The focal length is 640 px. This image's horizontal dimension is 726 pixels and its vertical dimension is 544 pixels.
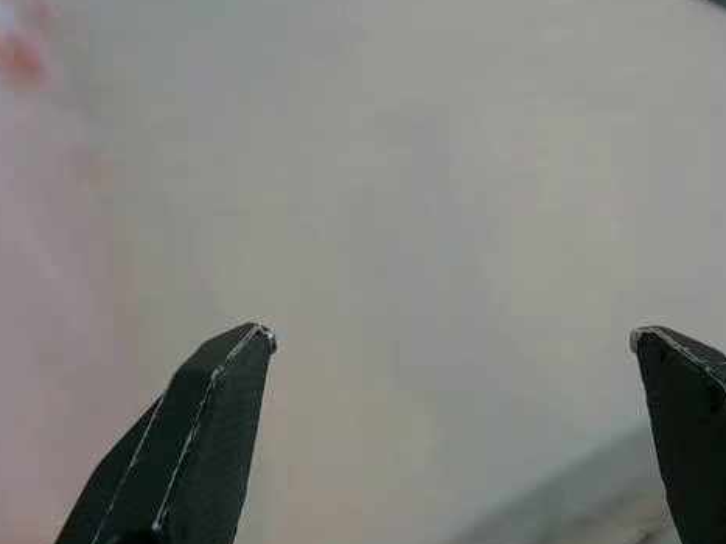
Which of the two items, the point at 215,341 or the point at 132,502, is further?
the point at 215,341

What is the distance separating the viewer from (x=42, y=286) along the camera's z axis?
205mm

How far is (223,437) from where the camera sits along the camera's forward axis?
0.09 metres

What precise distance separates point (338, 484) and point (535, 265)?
0.21 metres

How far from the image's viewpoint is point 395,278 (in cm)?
39.7

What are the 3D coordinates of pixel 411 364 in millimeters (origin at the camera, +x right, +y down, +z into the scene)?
(27, 52, 352)

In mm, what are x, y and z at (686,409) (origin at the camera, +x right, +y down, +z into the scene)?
(47, 20, 89)

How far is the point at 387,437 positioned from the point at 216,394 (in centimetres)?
24.6

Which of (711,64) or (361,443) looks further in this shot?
(711,64)

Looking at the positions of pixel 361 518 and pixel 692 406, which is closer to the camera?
pixel 692 406

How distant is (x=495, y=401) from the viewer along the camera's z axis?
0.34 m

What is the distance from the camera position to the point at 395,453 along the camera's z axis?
1.032 feet

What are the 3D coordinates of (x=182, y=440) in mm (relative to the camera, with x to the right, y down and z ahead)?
(-21, 20, 78)

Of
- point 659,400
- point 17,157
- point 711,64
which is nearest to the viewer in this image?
point 659,400

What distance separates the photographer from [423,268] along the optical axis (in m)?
0.41

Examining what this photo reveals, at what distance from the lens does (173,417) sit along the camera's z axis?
81mm

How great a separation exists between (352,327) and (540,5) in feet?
2.07

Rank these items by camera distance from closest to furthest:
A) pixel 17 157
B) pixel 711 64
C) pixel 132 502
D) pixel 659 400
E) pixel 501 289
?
1. pixel 132 502
2. pixel 659 400
3. pixel 17 157
4. pixel 501 289
5. pixel 711 64

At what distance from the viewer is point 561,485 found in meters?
0.33

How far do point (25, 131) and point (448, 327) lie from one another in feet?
0.77

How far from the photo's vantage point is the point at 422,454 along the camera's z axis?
31.7 cm

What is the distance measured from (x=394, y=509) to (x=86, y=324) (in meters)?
0.17

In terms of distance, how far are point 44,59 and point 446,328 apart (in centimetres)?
25.5
